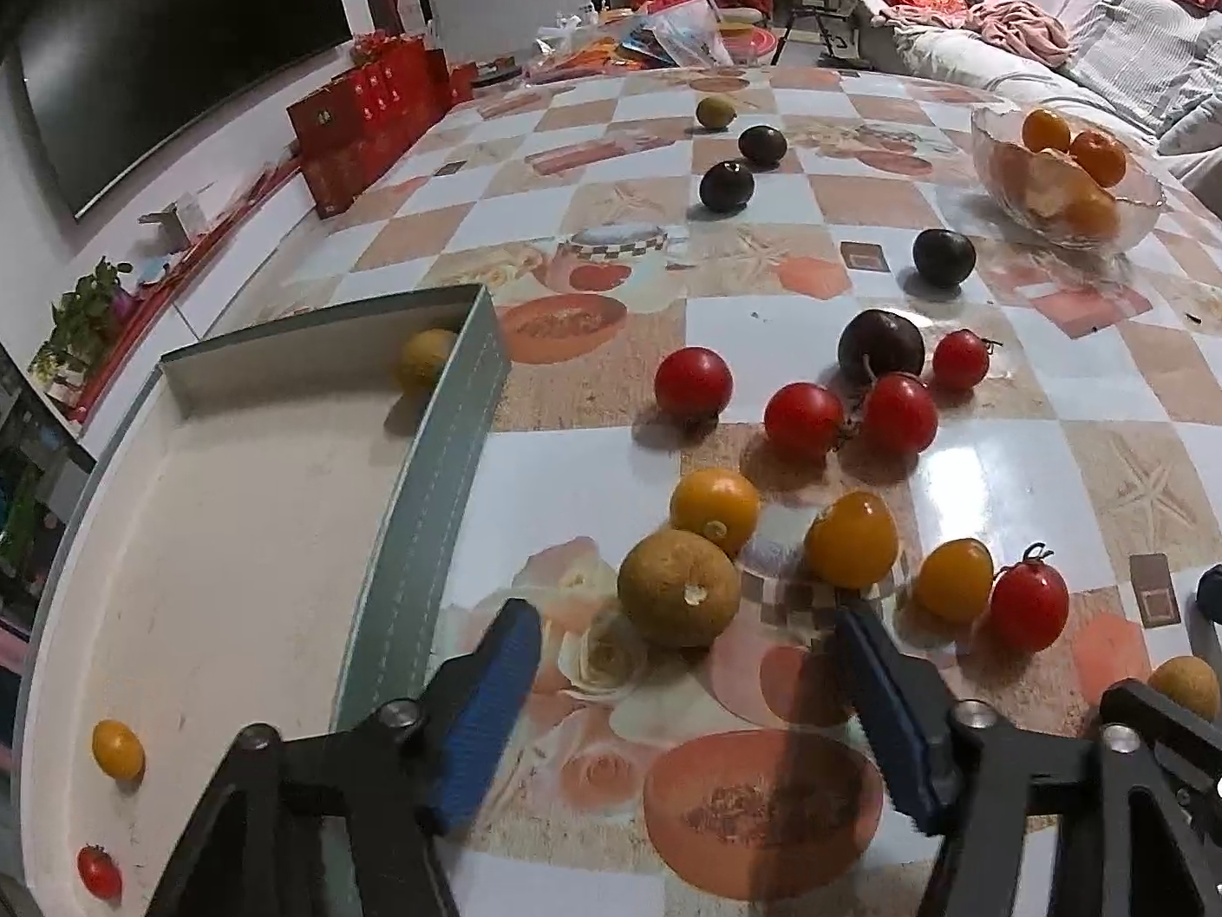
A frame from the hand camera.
Question: Depth of the yellow tomato at 713,503 from the viewer?
Answer: Looks like 12.3 centimetres.

Question: Would you mind estimating how wide the brownish-yellow round fruit at 679,589 is?
Answer: 2.6 centimetres, roughly.

Question: Taking depth into account, what's the distance between the yellow tomato at 713,503 and the brownish-yellow round fruit at 679,589?
Answer: Looks like 2.4 centimetres.

Question: How far off is the brownish-yellow round fruit at 679,589 from whoever took this picture?
Answer: It's roughly 10.6 centimetres from the lens.

